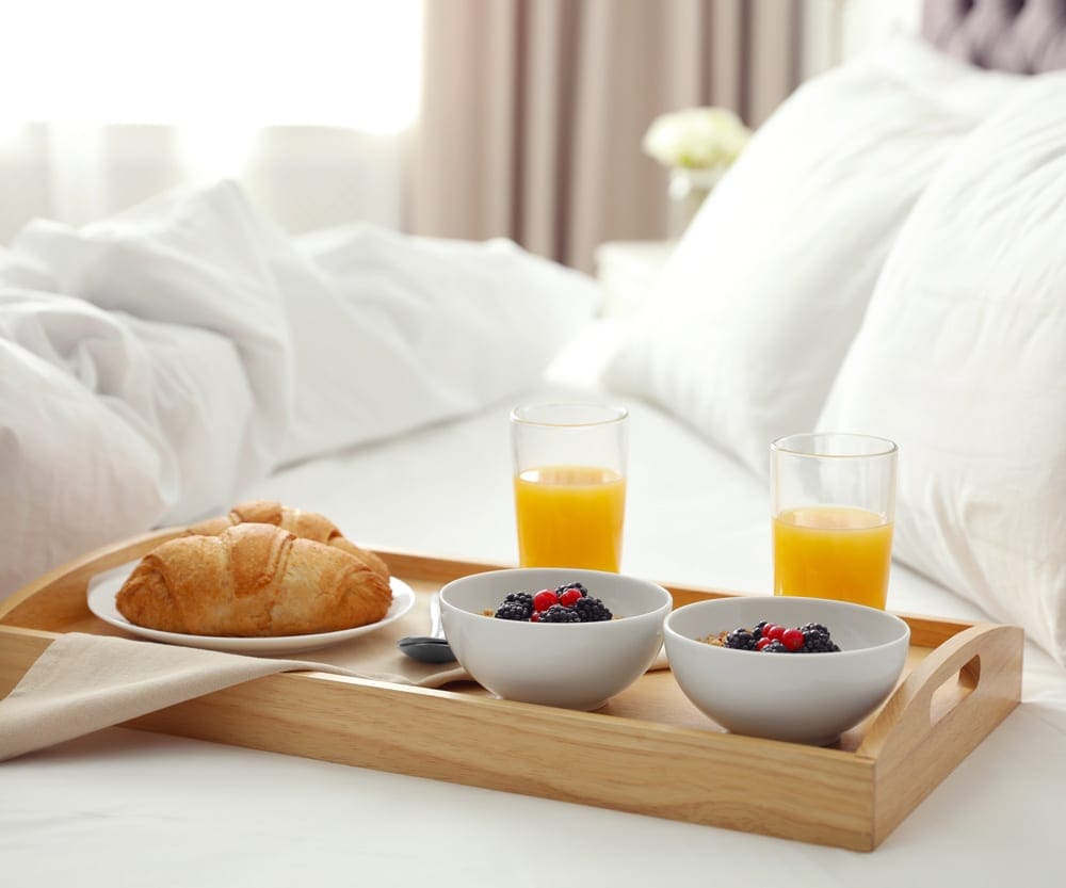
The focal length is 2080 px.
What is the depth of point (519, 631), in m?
1.189
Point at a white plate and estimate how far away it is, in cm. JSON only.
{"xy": [229, 642], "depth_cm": 129.2}
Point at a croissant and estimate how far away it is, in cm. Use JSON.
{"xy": [252, 585], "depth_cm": 130.9}
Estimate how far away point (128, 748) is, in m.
1.237
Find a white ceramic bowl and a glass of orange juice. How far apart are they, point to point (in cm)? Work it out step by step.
White ceramic bowl: pixel (788, 677), depth ~ 112.9 cm
Glass of orange juice: pixel (834, 515), depth ~ 131.3 cm
Difference across the image ~ 9.6 cm
Depth difference = 131.3 - 112.9 = 18.4 cm
Distance = sqrt(difference across the image**2 + depth difference**2) = sqrt(9.6**2 + 18.4**2) = 20.8 cm
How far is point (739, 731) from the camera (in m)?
1.156
